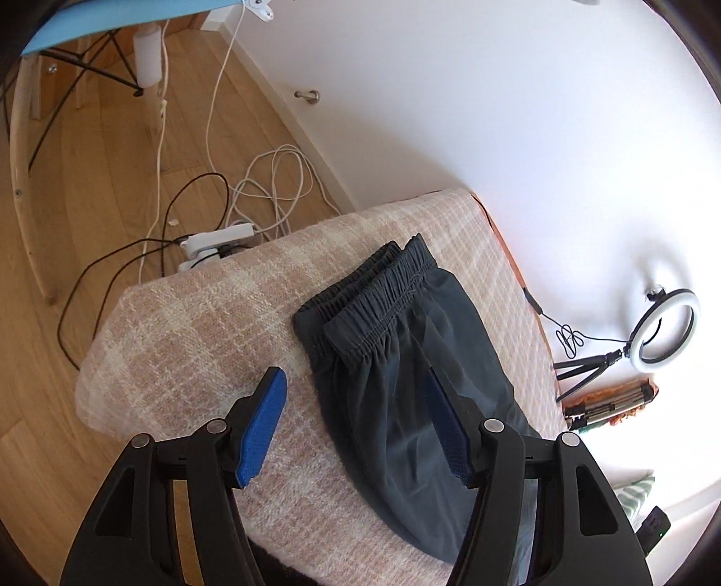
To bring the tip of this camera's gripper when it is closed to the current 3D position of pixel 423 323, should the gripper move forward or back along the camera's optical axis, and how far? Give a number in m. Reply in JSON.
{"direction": "forward", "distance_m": 0.043}

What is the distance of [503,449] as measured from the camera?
0.197ft

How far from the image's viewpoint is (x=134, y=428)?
77 millimetres

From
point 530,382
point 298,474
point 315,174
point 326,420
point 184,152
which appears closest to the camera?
point 298,474

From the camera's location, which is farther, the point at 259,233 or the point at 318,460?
the point at 259,233

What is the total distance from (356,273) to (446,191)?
33.6 cm

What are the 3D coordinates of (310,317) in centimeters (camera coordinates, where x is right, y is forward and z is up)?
(-2.2, 13.6, -0.9)

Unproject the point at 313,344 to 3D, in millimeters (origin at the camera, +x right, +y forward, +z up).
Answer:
(-20, 135, -22)

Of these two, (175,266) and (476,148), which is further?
(476,148)

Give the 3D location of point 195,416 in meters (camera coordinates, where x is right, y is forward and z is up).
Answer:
(-0.066, 0.094, -0.049)

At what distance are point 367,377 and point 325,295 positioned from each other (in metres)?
0.051

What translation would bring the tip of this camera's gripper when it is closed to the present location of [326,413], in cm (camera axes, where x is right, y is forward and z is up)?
(-1.4, 0.0, -2.3)

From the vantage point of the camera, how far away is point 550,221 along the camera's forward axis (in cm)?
47.9

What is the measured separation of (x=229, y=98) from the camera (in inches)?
24.32

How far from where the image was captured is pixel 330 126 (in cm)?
67.3

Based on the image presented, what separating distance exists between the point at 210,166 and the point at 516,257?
29.25 inches

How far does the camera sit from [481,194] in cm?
55.1

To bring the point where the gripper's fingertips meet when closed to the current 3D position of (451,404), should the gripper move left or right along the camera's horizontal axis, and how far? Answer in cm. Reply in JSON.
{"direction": "right", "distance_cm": 3.3}

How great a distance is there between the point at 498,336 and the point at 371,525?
0.266 meters

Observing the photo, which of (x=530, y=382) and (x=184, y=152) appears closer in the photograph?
(x=530, y=382)

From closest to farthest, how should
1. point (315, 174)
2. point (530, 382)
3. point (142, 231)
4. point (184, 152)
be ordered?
point (530, 382) → point (142, 231) → point (184, 152) → point (315, 174)

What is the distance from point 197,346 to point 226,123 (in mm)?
753

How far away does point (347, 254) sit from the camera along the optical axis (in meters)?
0.183

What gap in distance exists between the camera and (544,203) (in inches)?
18.57

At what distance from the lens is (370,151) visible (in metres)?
0.652

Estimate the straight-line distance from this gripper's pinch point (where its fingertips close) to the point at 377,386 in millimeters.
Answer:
15

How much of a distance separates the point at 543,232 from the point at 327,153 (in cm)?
60.7
